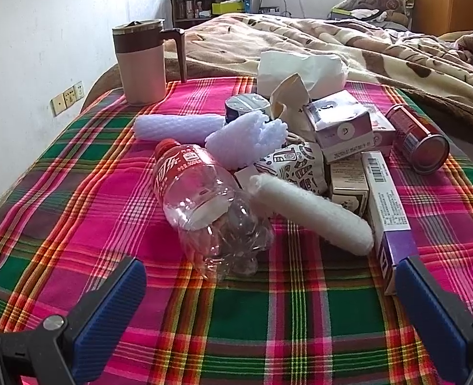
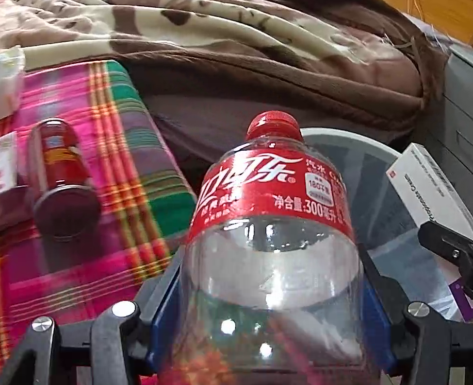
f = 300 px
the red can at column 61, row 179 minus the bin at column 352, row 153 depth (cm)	-16
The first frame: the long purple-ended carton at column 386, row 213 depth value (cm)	20
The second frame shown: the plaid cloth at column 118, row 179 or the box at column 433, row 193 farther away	plaid cloth
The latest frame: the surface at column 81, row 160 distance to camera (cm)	19
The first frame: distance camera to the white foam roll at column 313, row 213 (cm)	19
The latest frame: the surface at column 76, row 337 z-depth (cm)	7
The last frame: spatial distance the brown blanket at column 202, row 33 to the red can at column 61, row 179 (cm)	54
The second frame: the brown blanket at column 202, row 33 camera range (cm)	59
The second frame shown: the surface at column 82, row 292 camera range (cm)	17
